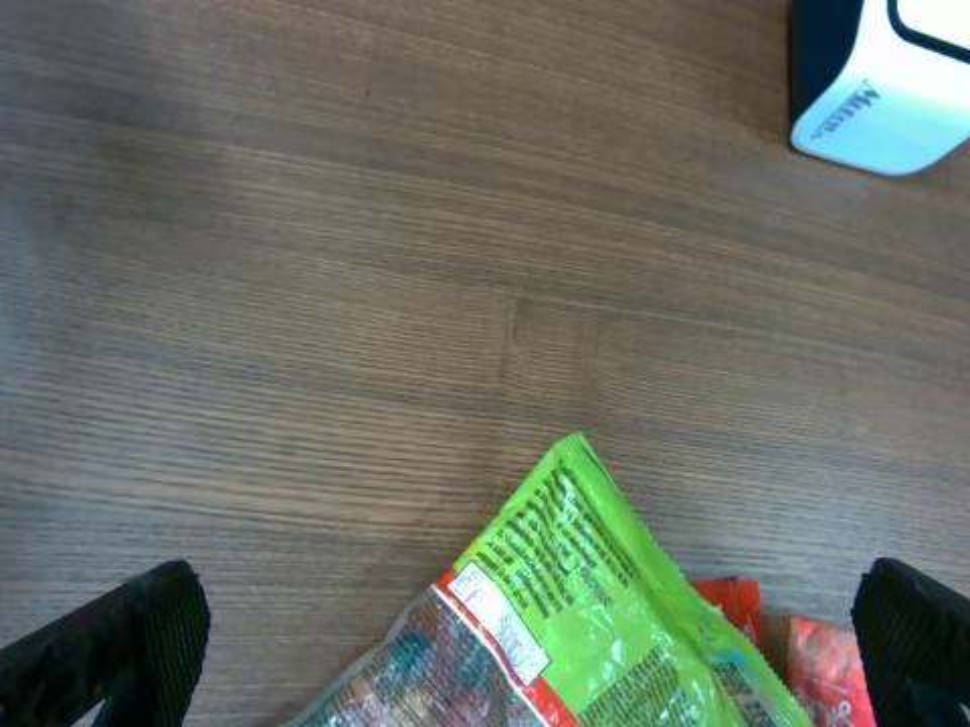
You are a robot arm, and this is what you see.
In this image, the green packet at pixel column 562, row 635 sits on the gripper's right.
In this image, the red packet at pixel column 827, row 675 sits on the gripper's right.
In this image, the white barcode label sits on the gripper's left.
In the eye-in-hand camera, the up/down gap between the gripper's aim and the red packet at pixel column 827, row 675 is 14.4 cm down.
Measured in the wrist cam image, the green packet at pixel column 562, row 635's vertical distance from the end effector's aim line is 11.1 cm down.
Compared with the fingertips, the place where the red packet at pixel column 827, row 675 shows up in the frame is lower.
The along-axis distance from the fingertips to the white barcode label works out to 9.1 cm.
